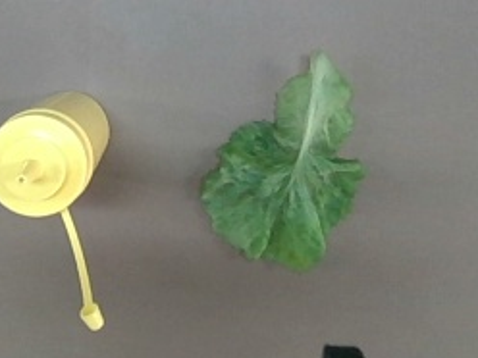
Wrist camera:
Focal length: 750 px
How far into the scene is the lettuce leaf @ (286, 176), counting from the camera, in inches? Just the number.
22.9
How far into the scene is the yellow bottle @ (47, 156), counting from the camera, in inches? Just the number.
17.2
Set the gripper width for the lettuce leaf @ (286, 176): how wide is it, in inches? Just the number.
5.5
